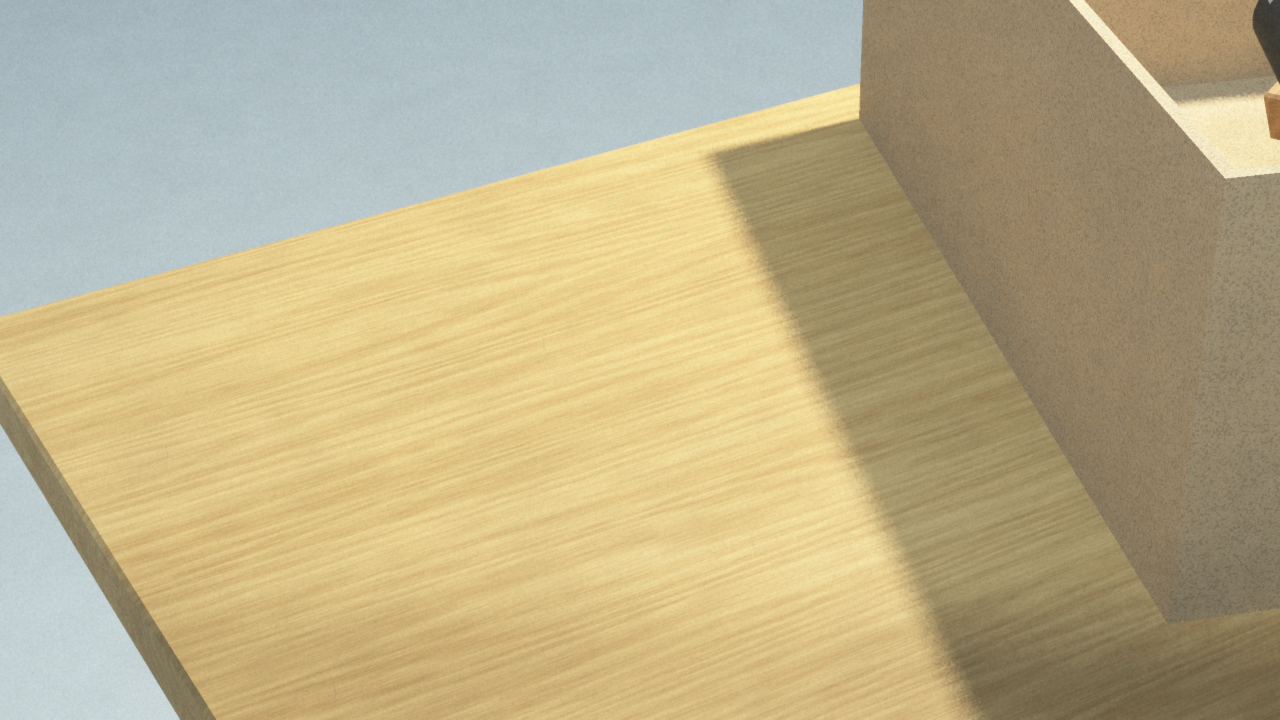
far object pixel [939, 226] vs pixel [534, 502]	pixel [939, 226]
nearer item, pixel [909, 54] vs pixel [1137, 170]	pixel [1137, 170]
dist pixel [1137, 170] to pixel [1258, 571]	14.2 cm
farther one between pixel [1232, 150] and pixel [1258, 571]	pixel [1232, 150]
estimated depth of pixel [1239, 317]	72.2 cm
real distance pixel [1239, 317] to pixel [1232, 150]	37.4 cm
